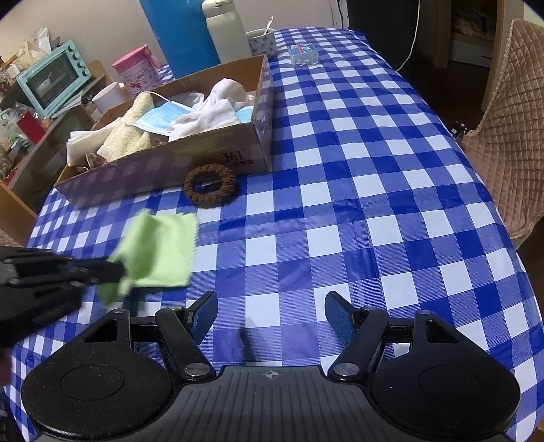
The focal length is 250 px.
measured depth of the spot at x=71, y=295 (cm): 12.2
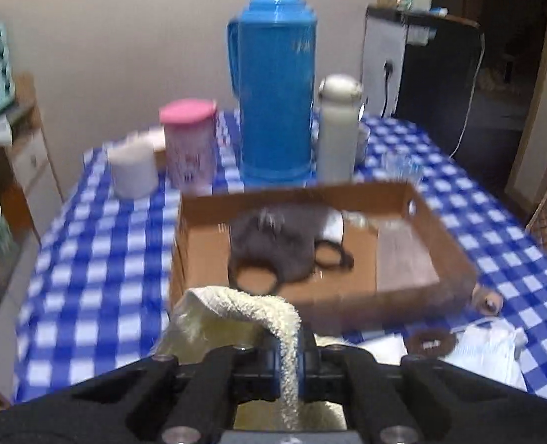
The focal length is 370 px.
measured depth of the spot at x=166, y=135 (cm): 58.4
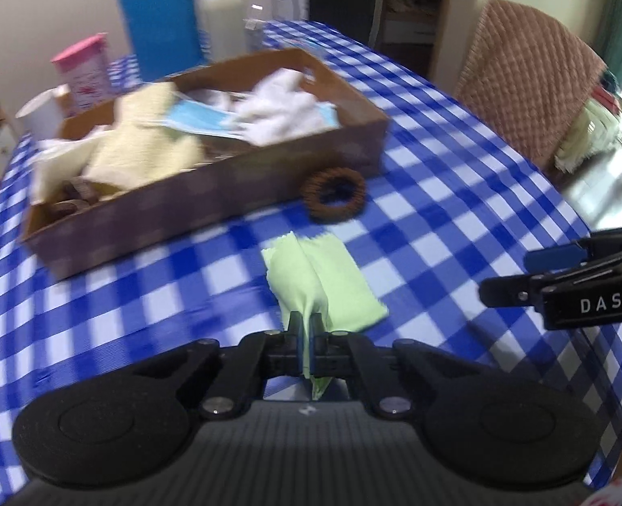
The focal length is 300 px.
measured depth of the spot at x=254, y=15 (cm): 92.3
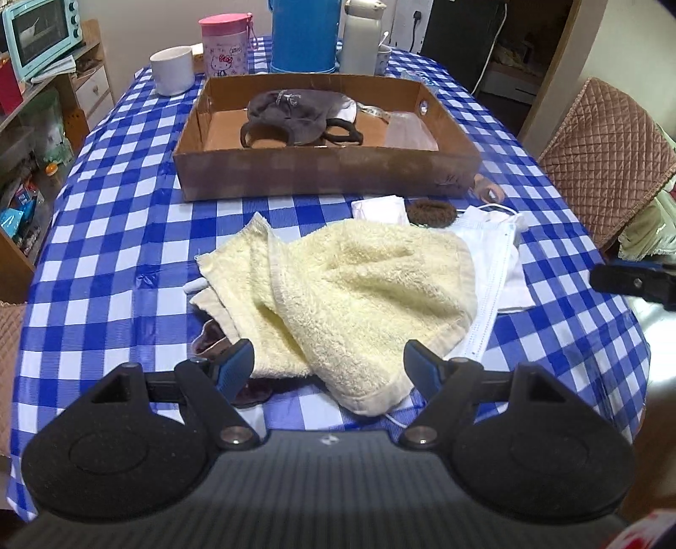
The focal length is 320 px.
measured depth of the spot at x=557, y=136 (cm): 81.2
